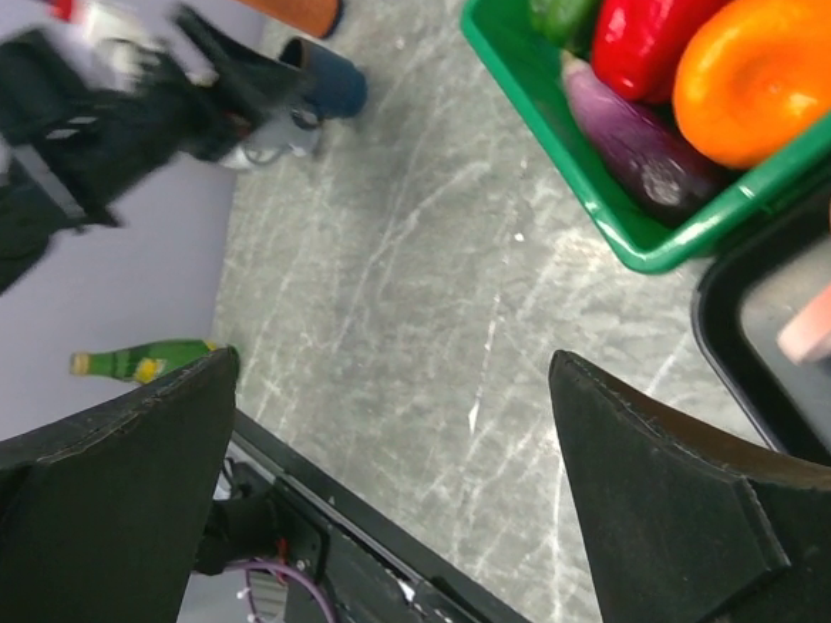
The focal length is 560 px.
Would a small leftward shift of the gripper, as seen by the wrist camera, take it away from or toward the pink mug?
away from
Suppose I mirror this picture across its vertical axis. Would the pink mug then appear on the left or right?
left
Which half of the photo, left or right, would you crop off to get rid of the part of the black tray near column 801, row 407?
right
